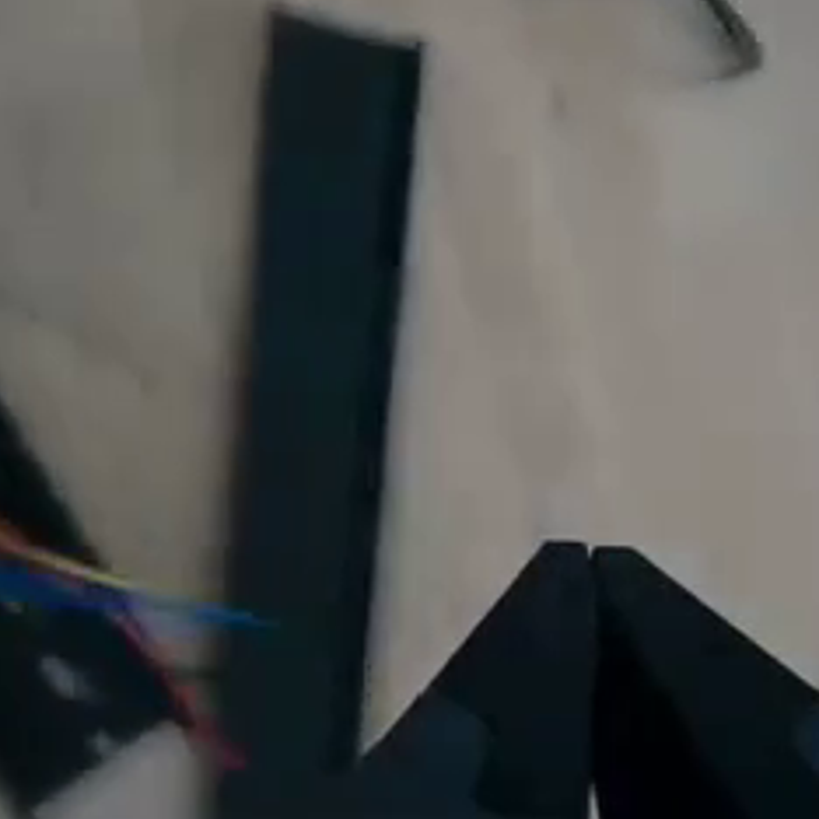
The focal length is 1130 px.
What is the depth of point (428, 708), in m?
0.07
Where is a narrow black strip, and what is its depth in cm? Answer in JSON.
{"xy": [341, 78], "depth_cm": 36.9}
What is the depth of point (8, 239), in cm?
32.6
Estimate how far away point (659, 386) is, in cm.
41.9
